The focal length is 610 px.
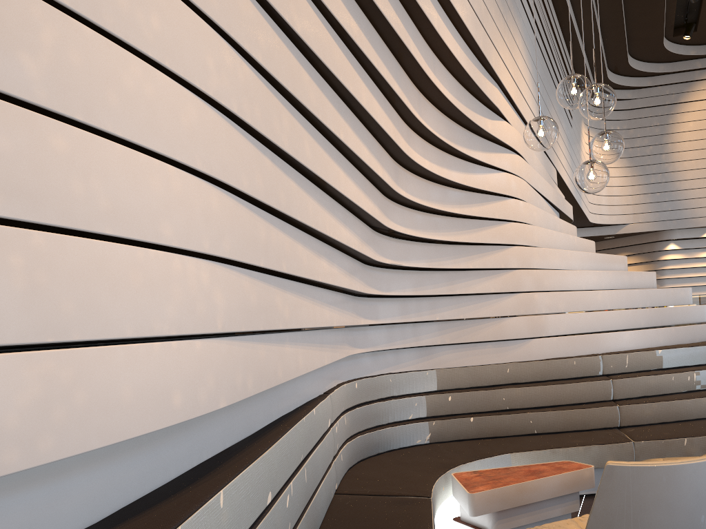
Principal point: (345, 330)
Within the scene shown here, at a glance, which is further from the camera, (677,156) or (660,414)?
(677,156)

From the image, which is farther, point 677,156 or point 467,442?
point 677,156

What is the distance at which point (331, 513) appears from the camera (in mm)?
2909

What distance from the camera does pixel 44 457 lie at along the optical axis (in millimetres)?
899

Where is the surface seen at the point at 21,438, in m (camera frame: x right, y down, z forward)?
(-0.46, 0.15, 0.86)

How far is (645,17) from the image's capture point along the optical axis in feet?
31.0

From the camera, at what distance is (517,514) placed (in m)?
3.27

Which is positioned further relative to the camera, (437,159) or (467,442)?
(467,442)

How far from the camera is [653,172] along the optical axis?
37.7 ft

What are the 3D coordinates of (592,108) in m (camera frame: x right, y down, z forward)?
(1.16, -1.04, 2.85)

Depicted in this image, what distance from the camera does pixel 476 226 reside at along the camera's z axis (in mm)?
4378

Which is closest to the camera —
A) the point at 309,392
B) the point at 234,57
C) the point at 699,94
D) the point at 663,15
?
the point at 234,57

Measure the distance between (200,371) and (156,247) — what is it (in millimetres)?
284

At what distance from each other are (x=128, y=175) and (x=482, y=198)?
360cm

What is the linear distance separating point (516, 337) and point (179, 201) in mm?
3794

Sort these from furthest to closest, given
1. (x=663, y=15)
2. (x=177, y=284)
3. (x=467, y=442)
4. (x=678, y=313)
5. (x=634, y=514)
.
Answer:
(x=663, y=15) > (x=678, y=313) > (x=467, y=442) > (x=634, y=514) > (x=177, y=284)

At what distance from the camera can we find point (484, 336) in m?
4.57

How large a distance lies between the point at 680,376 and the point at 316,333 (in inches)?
142

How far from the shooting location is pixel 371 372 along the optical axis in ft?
13.8

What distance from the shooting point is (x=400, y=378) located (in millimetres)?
4348

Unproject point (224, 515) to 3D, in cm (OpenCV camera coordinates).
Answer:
(-28, 42, 139)

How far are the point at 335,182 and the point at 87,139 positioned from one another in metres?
1.45

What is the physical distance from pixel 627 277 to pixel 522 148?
176 centimetres
